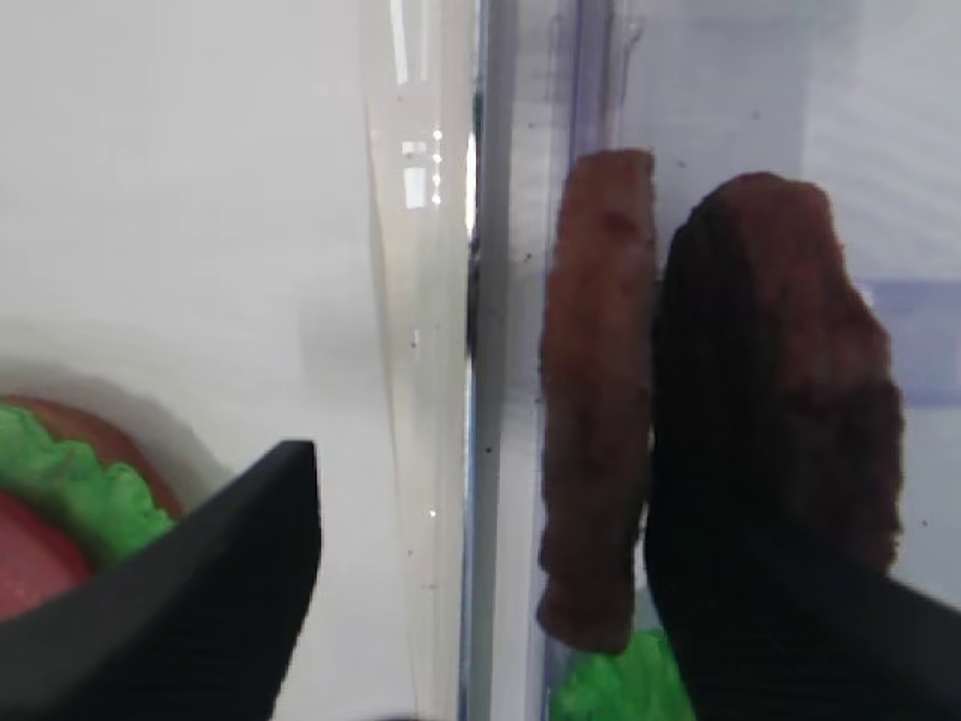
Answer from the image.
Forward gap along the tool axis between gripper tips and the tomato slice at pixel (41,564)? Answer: To be level with the tomato slice at pixel (41,564), the gripper must still advance 38 millimetres.
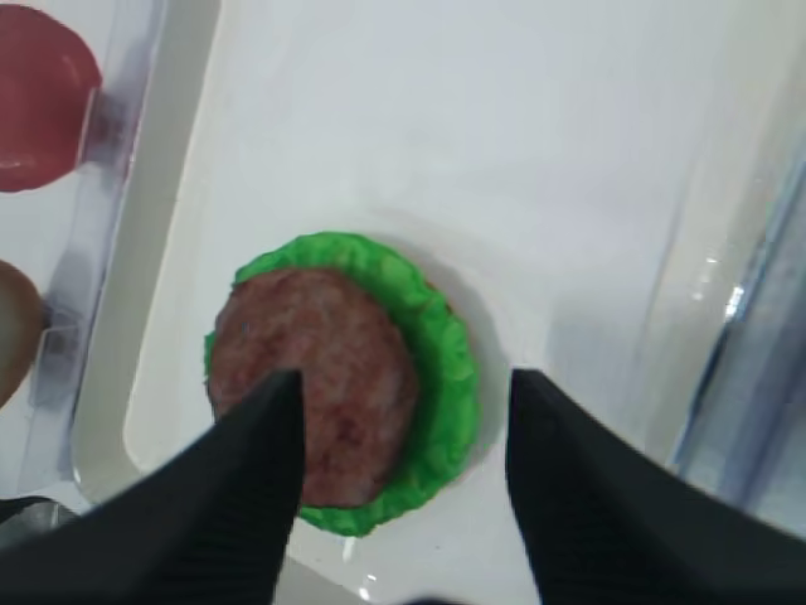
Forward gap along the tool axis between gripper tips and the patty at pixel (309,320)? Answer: To be level with the patty at pixel (309,320), the gripper must still advance 94 millimetres.
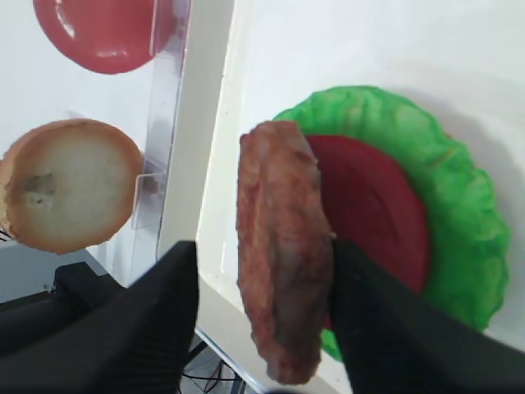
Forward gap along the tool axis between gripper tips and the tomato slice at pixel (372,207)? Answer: To be level with the tomato slice at pixel (372,207), the gripper must still advance 32 millimetres.
